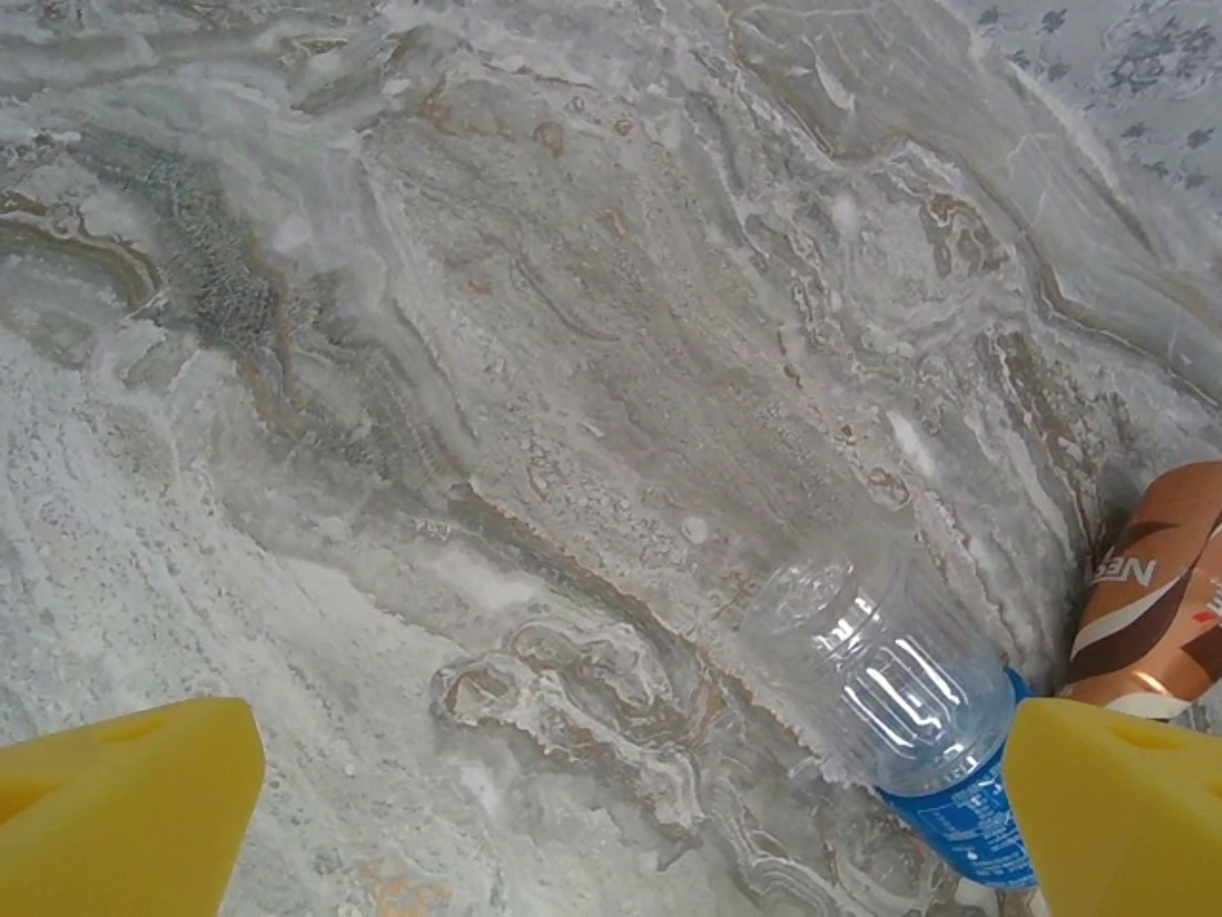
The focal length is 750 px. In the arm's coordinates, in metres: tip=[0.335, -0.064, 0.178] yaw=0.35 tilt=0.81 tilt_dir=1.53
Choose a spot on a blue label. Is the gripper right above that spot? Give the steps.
Blue label: at (959, 822)
Going straight down, the gripper lands at: (445, 706)
Error right in the image ≈ 0.158 m
Error up in the image ≈ -0.036 m
Image right, in the arm's axes = (cos(yaw), sin(yaw)) = (cos(0.35), sin(0.35)) = (0.939, 0.343)
Image up, in the arm's axes = (-sin(yaw), cos(yaw)) = (-0.343, 0.939)
Move = error right × image right + error up × image up = 0.158 × (0.939, 0.343) + (-0.036) × (-0.343, 0.939) = (0.161, 0.020) m
Goal = tip + move = (0.335, -0.064) + (0.161, 0.020) = (0.496, -0.044) m
Distance to move = √(0.161² + 0.020²) = 0.162 m
Lined up (within 0.02 m)? 0.162 ≥ 0.02, so no
